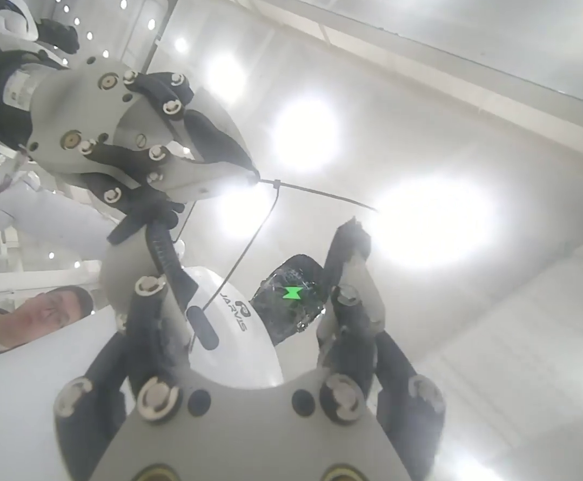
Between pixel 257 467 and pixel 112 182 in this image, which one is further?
pixel 112 182

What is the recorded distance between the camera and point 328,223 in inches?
106.67

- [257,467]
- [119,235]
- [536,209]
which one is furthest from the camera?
[536,209]

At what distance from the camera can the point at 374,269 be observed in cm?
256.8

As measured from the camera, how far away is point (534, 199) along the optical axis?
86.21 inches

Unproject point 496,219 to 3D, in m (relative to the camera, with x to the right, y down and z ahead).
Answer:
(1.627, -0.178, 2.231)

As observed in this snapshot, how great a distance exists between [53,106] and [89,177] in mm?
53

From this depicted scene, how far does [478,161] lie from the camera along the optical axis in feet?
7.558

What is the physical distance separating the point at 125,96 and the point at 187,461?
0.162 metres

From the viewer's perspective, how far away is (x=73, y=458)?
0.055 m

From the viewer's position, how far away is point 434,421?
73mm

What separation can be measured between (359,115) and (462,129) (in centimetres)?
93.2

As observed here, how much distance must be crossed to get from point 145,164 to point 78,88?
0.066 m

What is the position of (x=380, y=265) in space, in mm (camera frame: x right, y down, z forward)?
(839, 239, 2541)

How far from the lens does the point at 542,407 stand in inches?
74.41

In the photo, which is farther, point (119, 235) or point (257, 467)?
point (119, 235)

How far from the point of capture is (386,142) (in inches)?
102.44

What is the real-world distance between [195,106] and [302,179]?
111.07 inches

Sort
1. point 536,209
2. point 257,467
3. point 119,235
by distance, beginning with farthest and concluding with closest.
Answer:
point 536,209 → point 119,235 → point 257,467

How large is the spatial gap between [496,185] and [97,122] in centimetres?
279.5

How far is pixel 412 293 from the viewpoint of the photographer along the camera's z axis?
2.469 m

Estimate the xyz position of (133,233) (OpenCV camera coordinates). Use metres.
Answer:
(-0.073, -0.003, 0.100)
